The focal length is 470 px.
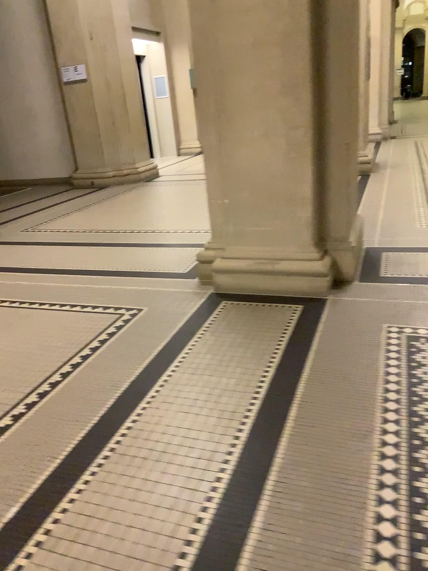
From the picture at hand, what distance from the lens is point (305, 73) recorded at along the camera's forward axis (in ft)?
8.20

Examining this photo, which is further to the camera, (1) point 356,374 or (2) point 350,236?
(2) point 350,236

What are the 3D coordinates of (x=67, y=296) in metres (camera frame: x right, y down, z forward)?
(-0.97, 0.12, 3.15)

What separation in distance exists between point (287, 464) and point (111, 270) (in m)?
2.38

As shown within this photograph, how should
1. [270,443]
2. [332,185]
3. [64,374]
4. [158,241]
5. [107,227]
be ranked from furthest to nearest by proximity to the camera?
1. [107,227]
2. [158,241]
3. [332,185]
4. [64,374]
5. [270,443]

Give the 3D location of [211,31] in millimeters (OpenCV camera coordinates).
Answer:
(-7, -1343, 2568)

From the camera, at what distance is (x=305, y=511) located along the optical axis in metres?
1.35

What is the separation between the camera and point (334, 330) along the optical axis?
2354 millimetres

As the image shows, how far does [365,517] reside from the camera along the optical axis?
131 centimetres

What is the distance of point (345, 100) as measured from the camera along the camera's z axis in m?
2.55

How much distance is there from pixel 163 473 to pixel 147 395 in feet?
1.55

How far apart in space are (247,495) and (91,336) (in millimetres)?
1395

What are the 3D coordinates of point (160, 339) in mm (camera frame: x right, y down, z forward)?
(-272, 310, 2455)

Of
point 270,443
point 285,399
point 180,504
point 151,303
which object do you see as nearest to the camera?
point 180,504

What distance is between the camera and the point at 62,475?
5.19 ft

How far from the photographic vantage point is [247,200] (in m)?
2.80

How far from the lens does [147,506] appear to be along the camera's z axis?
1.42 m

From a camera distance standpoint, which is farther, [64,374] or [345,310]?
[345,310]

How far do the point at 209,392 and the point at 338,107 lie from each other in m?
1.67

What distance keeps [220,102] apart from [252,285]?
3.49 feet

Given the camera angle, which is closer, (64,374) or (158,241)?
(64,374)

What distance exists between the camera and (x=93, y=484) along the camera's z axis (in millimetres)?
1525

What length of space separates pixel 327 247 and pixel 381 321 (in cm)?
65
